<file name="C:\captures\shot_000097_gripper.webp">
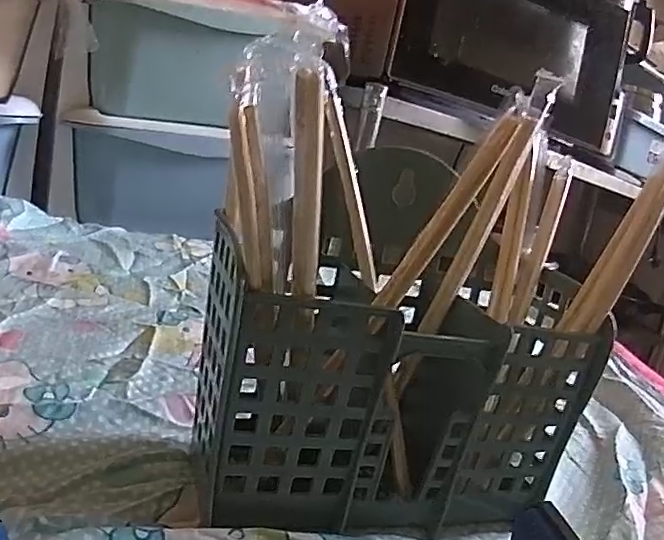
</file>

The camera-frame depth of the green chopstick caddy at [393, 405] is 24 cm.
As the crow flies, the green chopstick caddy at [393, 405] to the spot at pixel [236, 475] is 7 cm.
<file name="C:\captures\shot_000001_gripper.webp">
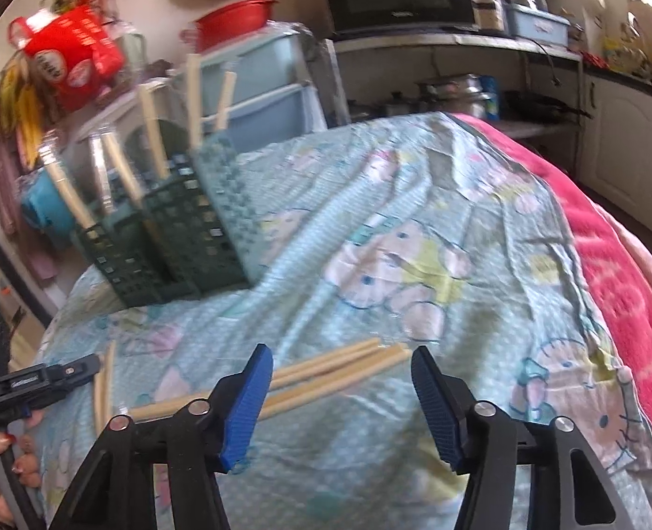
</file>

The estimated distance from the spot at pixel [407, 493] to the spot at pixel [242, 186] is 25 cm.
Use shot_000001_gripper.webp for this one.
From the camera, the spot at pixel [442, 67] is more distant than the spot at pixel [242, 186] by 71 cm.
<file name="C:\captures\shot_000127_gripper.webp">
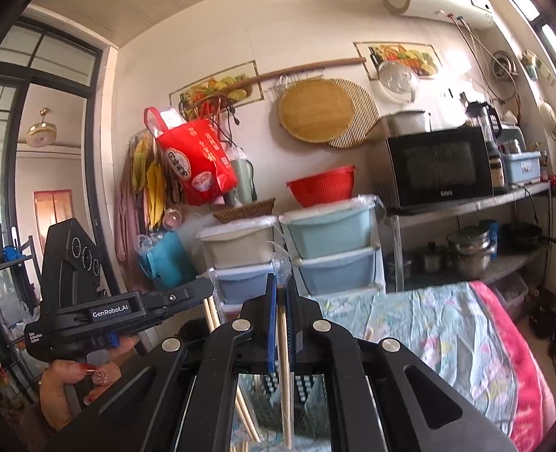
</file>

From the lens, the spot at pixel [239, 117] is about 110 cm away.
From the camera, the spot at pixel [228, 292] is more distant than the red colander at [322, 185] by 12 cm.
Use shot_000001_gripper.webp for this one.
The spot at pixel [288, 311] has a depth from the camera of 20 cm.
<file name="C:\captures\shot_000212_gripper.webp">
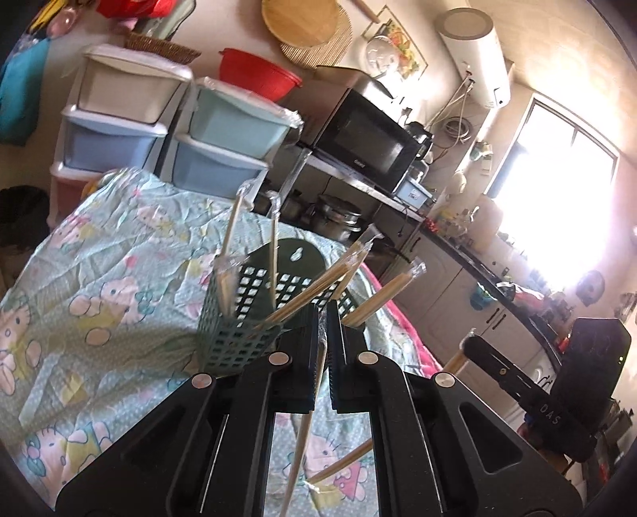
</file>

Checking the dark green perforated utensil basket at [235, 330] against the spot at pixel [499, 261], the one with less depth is the dark green perforated utensil basket at [235, 330].
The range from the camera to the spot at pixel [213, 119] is 54 cm.
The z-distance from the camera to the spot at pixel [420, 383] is 7 cm.
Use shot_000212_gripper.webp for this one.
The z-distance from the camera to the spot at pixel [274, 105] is 60 cm.
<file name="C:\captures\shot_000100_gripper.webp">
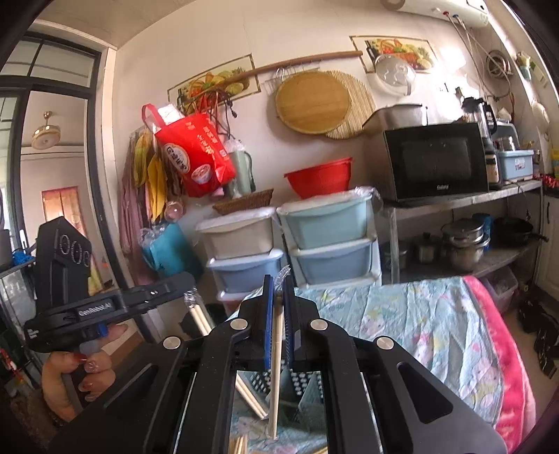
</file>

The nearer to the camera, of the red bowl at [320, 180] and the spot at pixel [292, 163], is the red bowl at [320, 180].
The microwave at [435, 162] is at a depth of 56 cm.
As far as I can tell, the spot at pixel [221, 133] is 105 cm from the camera.
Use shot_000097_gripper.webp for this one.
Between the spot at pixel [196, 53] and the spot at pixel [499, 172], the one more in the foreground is the spot at pixel [499, 172].
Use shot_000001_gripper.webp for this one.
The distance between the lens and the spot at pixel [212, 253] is 22 cm.
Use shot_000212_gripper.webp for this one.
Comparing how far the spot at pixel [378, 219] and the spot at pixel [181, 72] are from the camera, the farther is the spot at pixel [378, 219].
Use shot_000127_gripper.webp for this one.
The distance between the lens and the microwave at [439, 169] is 60 cm.
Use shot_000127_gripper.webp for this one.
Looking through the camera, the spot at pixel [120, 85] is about 121 cm away.
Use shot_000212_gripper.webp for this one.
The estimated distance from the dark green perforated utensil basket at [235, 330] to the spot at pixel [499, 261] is 218 cm.
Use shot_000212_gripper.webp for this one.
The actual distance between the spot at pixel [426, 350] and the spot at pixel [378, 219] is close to 142 cm.
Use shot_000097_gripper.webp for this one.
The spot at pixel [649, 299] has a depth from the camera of 151 cm.
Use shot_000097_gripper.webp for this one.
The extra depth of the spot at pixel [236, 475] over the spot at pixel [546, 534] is 14 cm.
